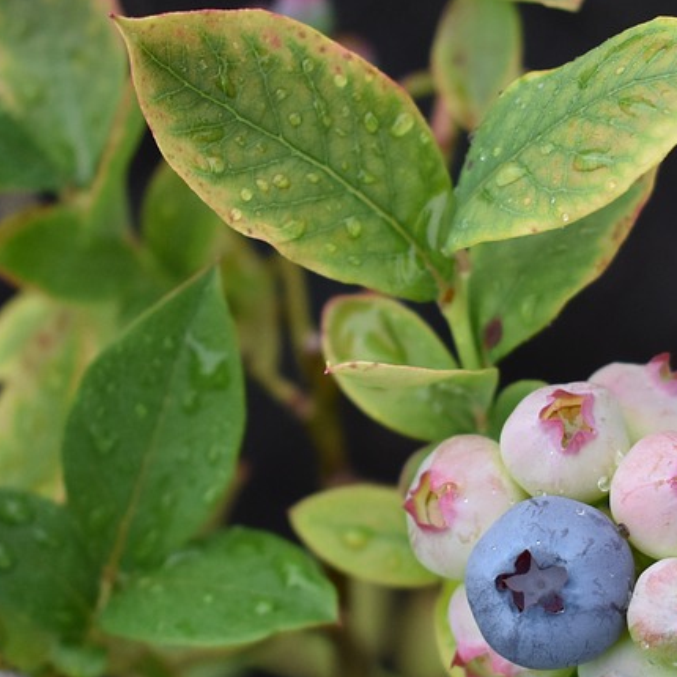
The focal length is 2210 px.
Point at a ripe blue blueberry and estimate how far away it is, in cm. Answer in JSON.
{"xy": [551, 583], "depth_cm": 17.9}
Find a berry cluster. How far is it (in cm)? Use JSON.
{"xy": [613, 553], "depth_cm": 18.2}
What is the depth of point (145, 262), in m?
0.263
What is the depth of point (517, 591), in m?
0.179
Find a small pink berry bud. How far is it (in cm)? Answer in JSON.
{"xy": [455, 503], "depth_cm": 19.1}
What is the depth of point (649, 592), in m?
0.180
